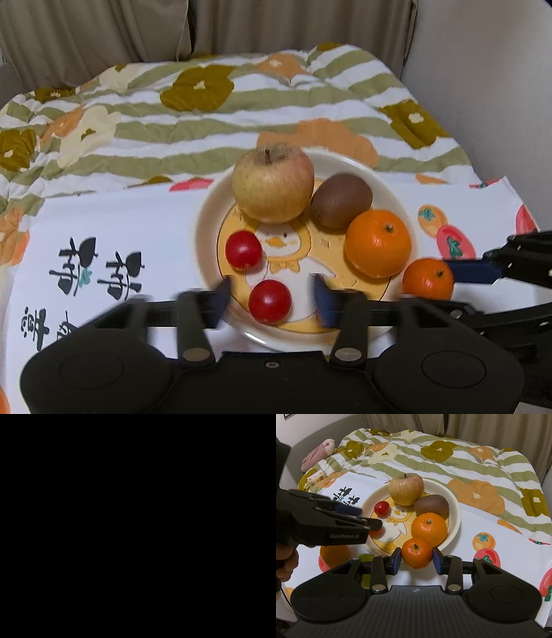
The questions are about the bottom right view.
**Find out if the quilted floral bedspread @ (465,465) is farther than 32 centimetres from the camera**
yep

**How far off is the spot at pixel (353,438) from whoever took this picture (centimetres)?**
Maybe 101.2 centimetres.

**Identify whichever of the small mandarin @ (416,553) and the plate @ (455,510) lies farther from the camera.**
The farther one is the plate.

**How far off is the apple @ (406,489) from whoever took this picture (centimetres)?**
Its depth is about 23.4 centimetres.

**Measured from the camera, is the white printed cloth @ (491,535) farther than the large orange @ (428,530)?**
yep

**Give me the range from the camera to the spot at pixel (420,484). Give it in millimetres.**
Roughly 240 millimetres.

